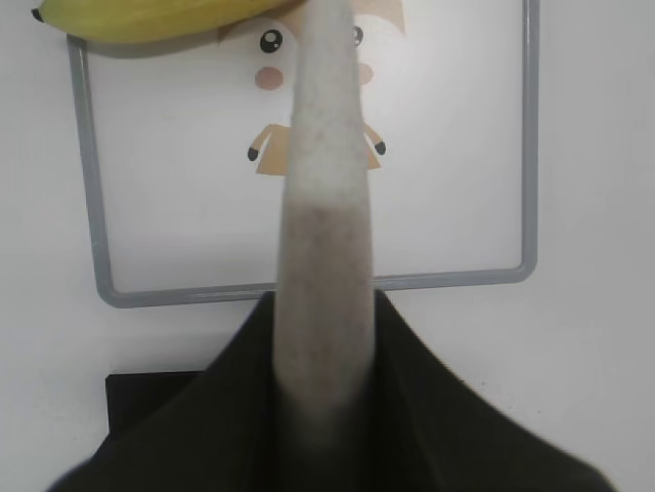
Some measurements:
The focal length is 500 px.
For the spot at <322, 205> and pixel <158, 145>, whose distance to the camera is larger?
pixel <158, 145>
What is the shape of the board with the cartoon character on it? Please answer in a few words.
Rectangular with rounded corners.
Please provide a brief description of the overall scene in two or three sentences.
The photo looks onto a pale surface bearing a light board decorated with a cartoon character, with part of a banana at the upper left. A long, pale, blurry object extends vertically through the middle of the view and covers part of the character. Dark shapes are visible at the bottom of the image.
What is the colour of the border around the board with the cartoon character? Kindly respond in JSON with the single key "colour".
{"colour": "grey"}
